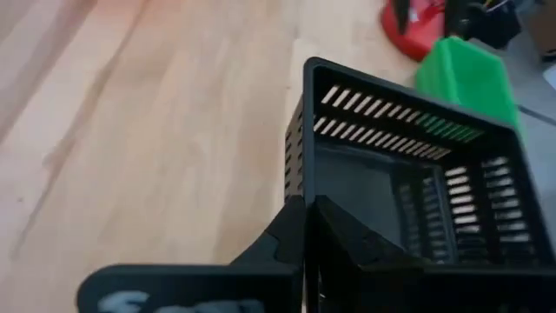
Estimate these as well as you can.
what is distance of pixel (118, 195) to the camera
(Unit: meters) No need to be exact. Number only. 0.23
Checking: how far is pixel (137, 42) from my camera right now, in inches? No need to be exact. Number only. 12
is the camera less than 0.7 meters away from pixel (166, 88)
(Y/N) Y.
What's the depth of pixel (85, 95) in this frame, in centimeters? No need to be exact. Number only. 26
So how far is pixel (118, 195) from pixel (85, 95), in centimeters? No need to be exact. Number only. 10
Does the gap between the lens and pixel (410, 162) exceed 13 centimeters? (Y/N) Y.
